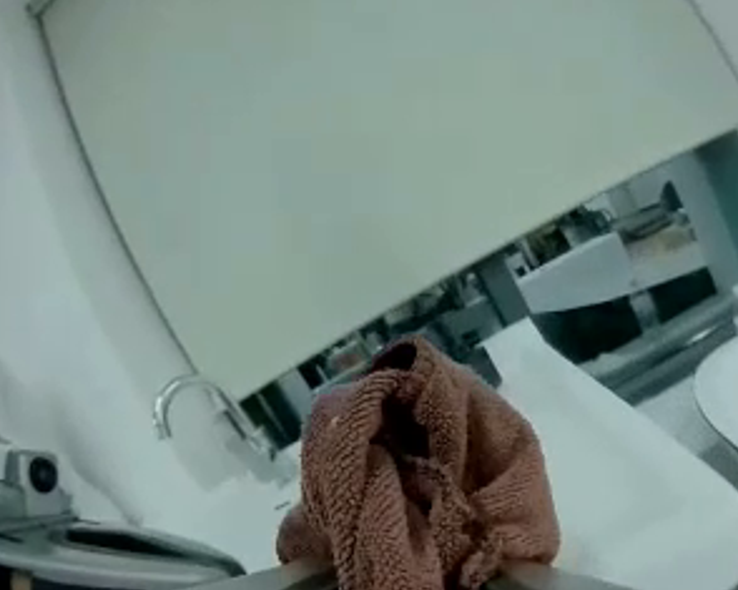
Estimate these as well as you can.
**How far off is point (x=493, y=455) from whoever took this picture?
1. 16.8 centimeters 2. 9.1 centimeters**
2. 9.1 centimeters

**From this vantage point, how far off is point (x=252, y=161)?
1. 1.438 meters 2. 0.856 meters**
2. 0.856 meters

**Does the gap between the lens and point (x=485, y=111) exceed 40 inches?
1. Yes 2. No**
2. No

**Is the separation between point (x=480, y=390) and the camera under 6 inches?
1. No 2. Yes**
2. Yes

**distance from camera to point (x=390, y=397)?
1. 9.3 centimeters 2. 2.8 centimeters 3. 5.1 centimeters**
1. 9.3 centimeters

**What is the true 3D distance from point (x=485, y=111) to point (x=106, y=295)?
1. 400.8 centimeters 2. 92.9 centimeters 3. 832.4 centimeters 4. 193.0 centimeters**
2. 92.9 centimeters

